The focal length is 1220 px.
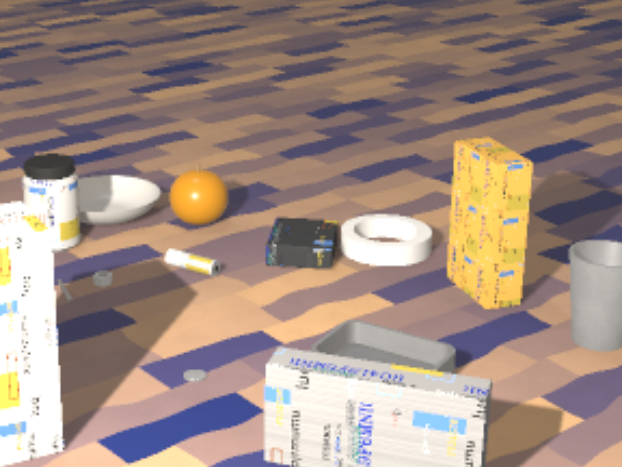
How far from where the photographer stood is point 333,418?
0.990 metres

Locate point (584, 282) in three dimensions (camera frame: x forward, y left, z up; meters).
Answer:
(1.208, -0.259, -0.046)

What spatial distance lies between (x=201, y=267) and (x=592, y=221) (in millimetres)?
510

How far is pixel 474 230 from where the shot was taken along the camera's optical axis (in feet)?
4.325

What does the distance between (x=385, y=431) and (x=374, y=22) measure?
1.807 metres

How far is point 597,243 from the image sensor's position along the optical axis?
1251 millimetres

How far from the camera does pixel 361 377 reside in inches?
38.47

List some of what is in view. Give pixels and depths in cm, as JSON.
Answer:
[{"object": "bowl", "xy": [115, 197], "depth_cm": 158.9}, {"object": "jar", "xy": [55, 197], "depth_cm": 139.9}, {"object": "cup", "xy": [603, 292], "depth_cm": 120.2}, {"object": "box", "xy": [3, 334], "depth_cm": 95.8}]

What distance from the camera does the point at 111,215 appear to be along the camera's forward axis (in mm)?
1477

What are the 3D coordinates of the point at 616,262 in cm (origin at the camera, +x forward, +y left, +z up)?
(125.1, -29.9, -2.8)

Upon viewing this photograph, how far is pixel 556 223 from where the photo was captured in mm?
1556

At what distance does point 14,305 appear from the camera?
3.132 ft

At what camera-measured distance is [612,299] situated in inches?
47.43
